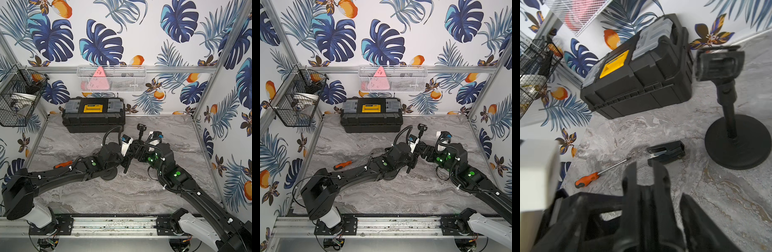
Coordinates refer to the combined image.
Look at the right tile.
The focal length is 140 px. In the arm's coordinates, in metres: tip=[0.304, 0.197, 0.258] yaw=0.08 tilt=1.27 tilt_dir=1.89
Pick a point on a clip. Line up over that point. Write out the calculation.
Clip: at (729, 65)
Where the gripper would land: (723, 237)
Error right in the image ≈ 0.100 m
Error up in the image ≈ 0.130 m
Image right, in the arm's axes = (cos(yaw), sin(yaw)) = (cos(0.08), sin(0.08)) = (0.997, 0.080)
Image up, in the arm's axes = (-sin(yaw), cos(yaw)) = (-0.080, 0.997)
Move = error right × image right + error up × image up = 0.100 × (0.997, 0.080) + 0.130 × (-0.080, 0.997) = (0.089, 0.138) m
Target = tip + move = (0.304, 0.197) + (0.089, 0.138) = (0.393, 0.335) m
Distance to move = √(0.089² + 0.138²) = 0.164 m
Lined up before moving (within 0.02 m)? 0.164 ≥ 0.02, so no
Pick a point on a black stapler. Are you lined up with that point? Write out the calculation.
Black stapler: at (666, 153)
Where the gripper would land: (723, 237)
Error right in the image ≈ -0.068 m
Error up in the image ≈ 0.165 m
Image right, in the arm's axes = (cos(yaw), sin(yaw)) = (cos(0.08), sin(0.08)) = (0.997, 0.080)
Image up, in the arm's axes = (-sin(yaw), cos(yaw)) = (-0.080, 0.997)
Move = error right × image right + error up × image up = -0.068 × (0.997, 0.080) + 0.165 × (-0.080, 0.997) = (-0.081, 0.159) m
Target = tip + move = (0.304, 0.197) + (-0.081, 0.159) = (0.223, 0.356) m
Distance to move = √((-0.081)² + 0.159²) = 0.178 m
Lined up (within 0.02 m)? 0.178 ≥ 0.02, so no
